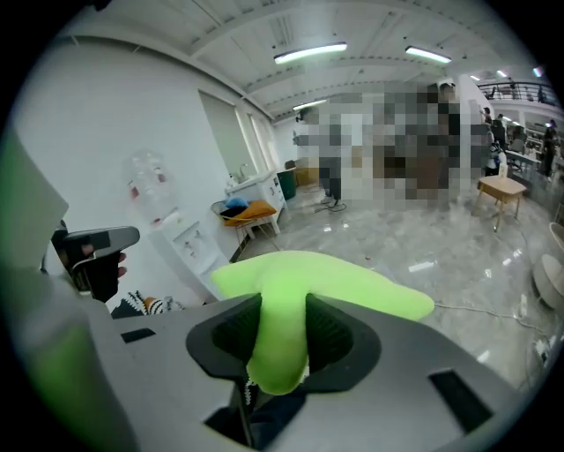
I want to know how far point 366,258 is from point 194,146. Give it in feet.
=> 7.2
Camera distance of point 289,237? Give it in feet.
=> 6.1
For this image, determine the depth of point 366,258. Give it in feet.
=> 3.7
Quick one: depth of point 208,122? Give it in feet.
=> 4.8
